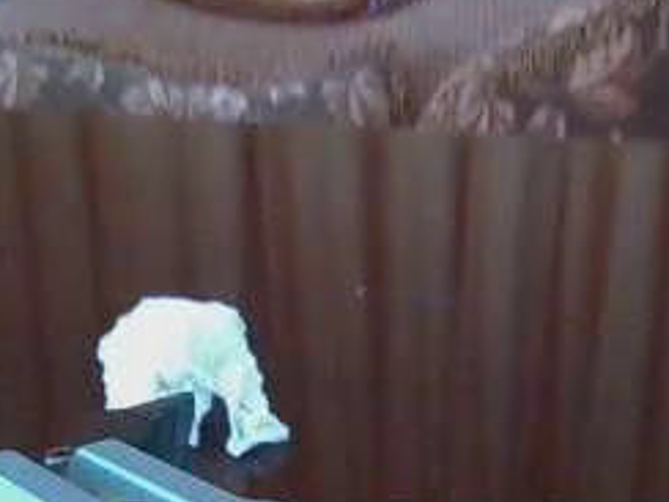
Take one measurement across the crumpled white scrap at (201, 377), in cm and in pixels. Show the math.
True span: about 4.4 cm
Opposite edges: (102, 377), (264, 377)
Apparent span = 264 - 102 = 162 px
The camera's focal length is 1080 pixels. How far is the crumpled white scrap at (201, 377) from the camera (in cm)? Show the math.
Depth = focal length * true span / apparent span = 1080 * 4.4 / 162 = 29.3 cm
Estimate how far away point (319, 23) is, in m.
1.777
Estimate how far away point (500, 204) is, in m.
0.475
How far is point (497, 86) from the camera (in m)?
1.508
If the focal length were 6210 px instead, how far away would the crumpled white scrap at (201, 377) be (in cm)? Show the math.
Depth = focal length * true span / apparent span = 6210 * 4.4 / 162 = 168.7 cm
